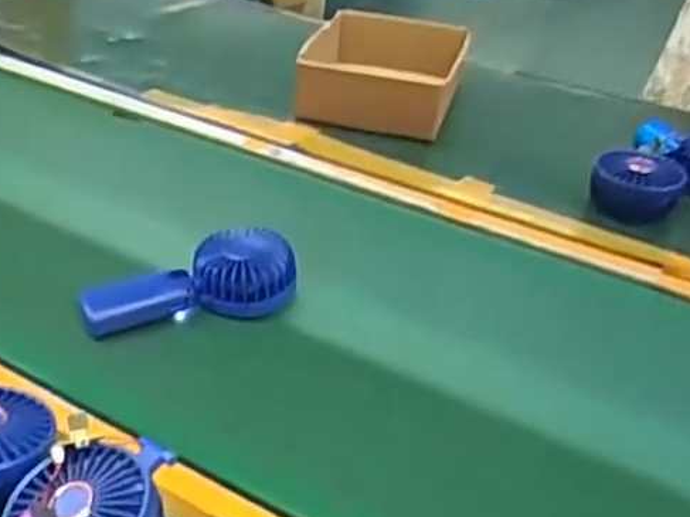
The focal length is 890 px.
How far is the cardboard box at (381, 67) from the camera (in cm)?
113.1
